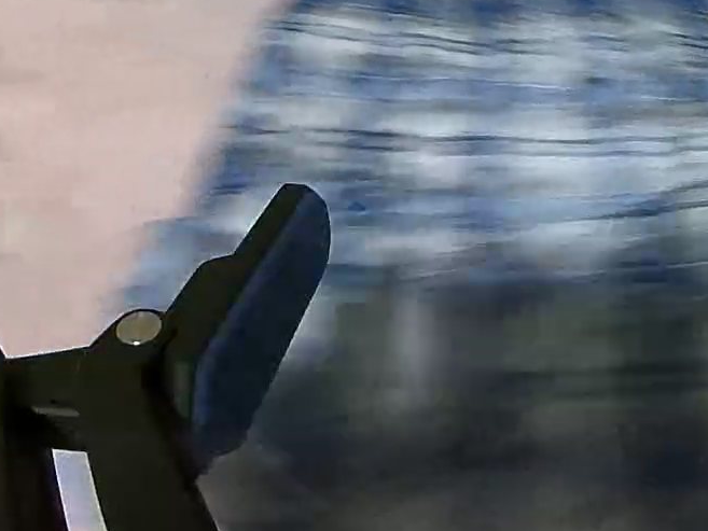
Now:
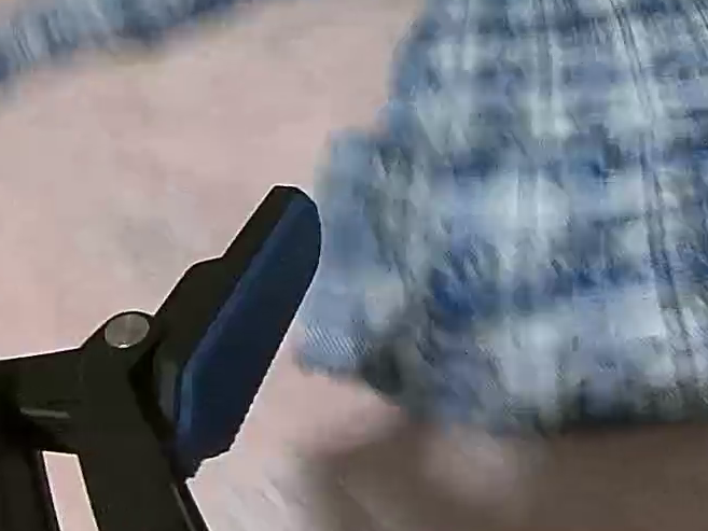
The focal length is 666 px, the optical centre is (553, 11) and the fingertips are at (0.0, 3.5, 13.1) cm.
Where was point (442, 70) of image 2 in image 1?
[323, 46]
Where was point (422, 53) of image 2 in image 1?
[303, 21]
